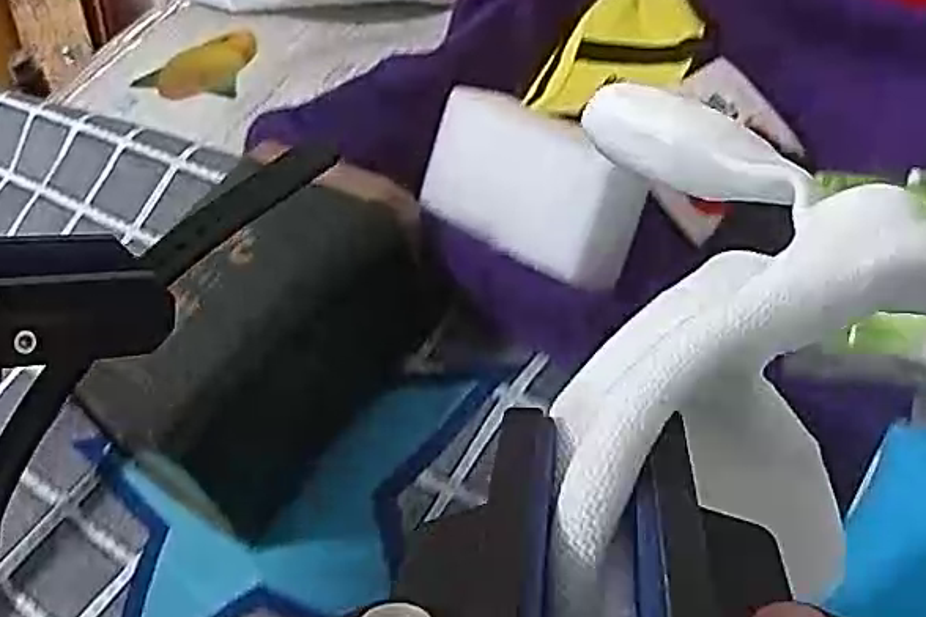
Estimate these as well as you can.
**If the robot shifts sideways to the camera's right, does it go toward or away from the purple towel located at (863, 76)?
A) toward B) away from**
A)

**Compared with the left side of the image, does the right side show more or less of the purple towel located at (863, 76)?
A) more B) less**
A)

